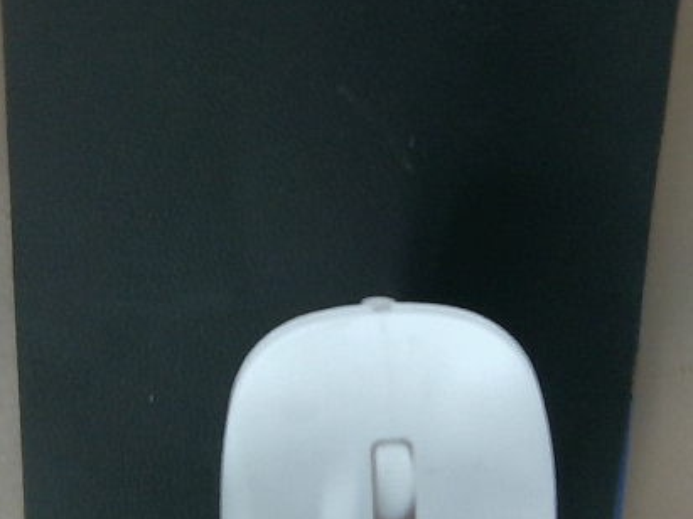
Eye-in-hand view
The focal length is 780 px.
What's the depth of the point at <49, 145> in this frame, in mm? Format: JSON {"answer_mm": 197}
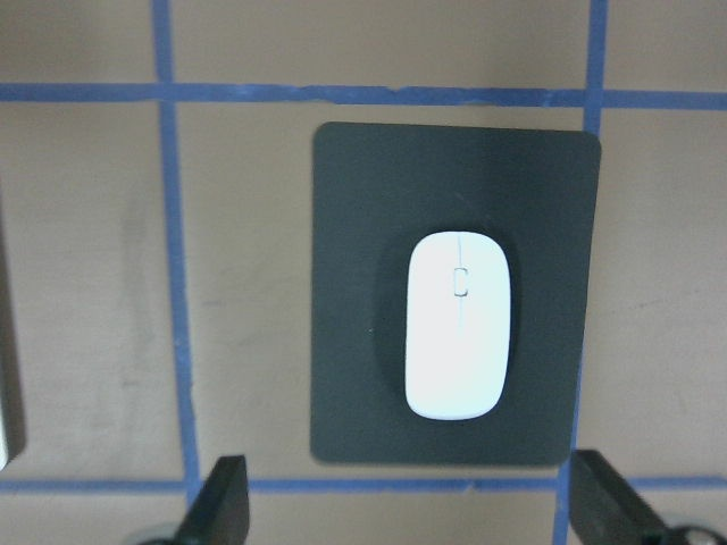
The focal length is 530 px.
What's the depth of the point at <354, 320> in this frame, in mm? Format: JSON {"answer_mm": 314}
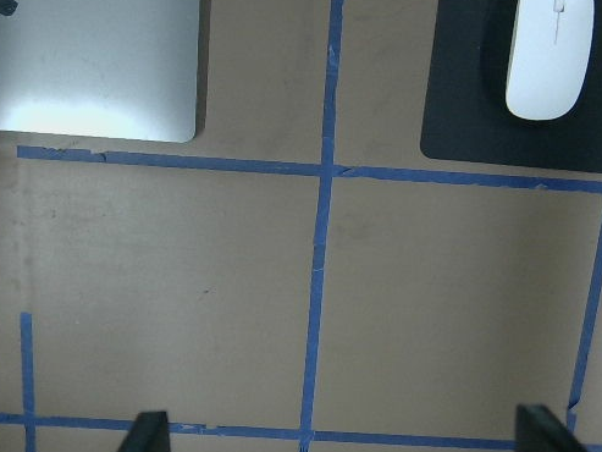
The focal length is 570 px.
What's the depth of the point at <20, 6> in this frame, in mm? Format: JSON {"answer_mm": 425}
